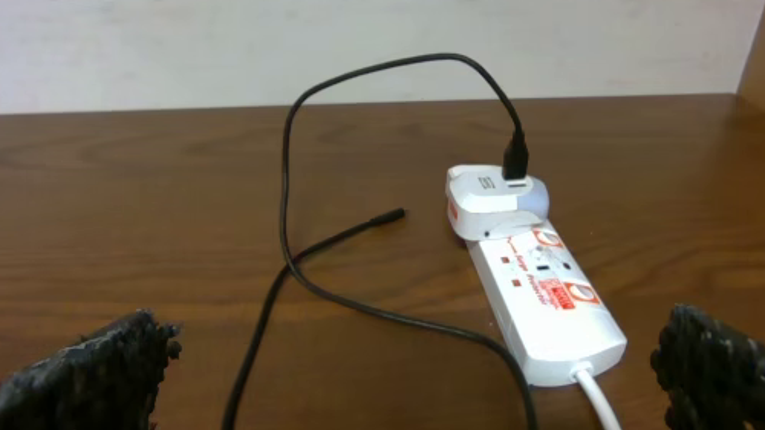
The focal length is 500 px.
Lateral shift needed to align the end effector with the white adapter at (494, 195)? -> 64 millimetres to the right
Would a 470 millimetres advance of the TCP along its approach vector fall short of the white adapter at (494, 195)? True or false? -> False
